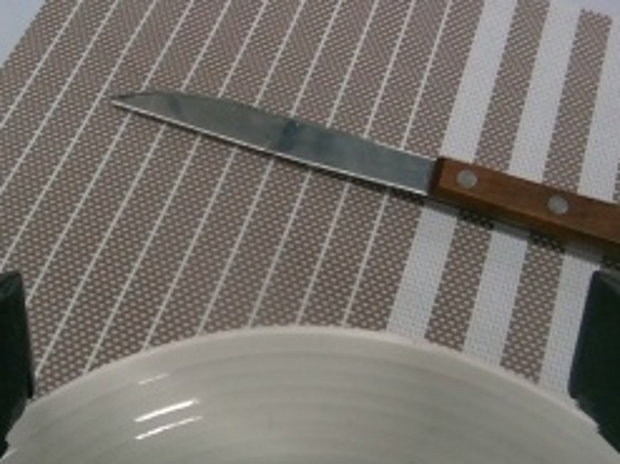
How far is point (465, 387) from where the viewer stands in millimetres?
124

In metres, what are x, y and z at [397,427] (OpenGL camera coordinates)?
(0.019, -0.043, -0.121)

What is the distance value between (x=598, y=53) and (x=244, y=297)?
15.7cm

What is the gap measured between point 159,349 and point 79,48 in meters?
0.126

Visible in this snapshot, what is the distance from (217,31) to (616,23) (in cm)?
14.8

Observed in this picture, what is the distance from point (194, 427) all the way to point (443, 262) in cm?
9.2

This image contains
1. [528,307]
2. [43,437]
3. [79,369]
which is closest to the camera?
[43,437]

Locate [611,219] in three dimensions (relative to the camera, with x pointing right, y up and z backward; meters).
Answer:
(0.087, 0.003, -0.170)

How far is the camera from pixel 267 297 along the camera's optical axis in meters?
0.162

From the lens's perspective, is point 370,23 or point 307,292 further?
point 370,23

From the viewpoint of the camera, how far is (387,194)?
17.9cm

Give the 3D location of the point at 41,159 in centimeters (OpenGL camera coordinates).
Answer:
(-8.8, 2.4, -17.1)

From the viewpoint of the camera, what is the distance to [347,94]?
0.193 meters

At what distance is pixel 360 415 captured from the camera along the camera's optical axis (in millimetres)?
121

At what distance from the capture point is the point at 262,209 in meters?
0.172

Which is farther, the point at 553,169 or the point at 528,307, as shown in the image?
the point at 553,169

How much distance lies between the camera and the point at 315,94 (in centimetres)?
19.2

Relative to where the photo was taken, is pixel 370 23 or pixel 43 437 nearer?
pixel 43 437

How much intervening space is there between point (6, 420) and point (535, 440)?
10.7 centimetres

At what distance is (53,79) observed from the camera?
7.19 inches

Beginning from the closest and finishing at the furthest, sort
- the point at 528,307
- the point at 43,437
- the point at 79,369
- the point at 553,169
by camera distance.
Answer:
the point at 43,437 < the point at 79,369 < the point at 528,307 < the point at 553,169

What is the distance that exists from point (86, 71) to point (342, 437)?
148 millimetres

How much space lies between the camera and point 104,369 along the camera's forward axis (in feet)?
0.376
